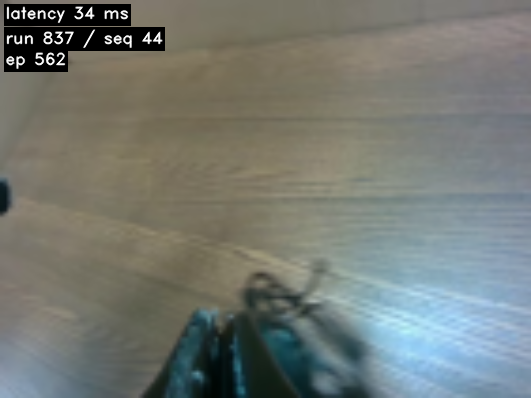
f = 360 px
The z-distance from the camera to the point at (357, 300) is 0.41 m.
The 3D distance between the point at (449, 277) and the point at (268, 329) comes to 0.21 m.
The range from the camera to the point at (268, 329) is 0.43 m.
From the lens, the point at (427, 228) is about 0.42 m away.
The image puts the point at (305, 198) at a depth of 0.49 m.
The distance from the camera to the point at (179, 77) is 0.70 m.
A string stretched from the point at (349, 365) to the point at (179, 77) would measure 0.58 m.
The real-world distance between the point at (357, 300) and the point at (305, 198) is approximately 0.15 m.
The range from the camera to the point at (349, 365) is 0.39 m.
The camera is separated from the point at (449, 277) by 0.39 m.
